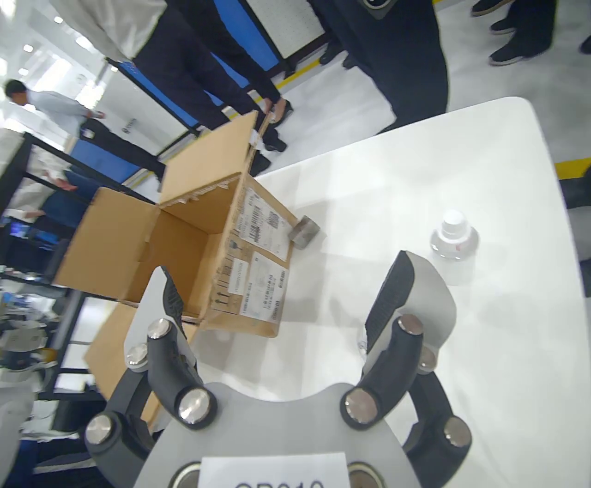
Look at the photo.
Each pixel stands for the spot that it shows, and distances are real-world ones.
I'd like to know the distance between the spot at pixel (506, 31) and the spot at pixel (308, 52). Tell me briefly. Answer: Looks like 145.7 centimetres.
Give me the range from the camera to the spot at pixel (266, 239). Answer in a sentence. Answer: I'd say 36.5 centimetres.
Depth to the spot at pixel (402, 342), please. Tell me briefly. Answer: Somewhere near 6.8 centimetres.
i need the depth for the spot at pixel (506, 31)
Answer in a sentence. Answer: I'd estimate 94.3 centimetres.
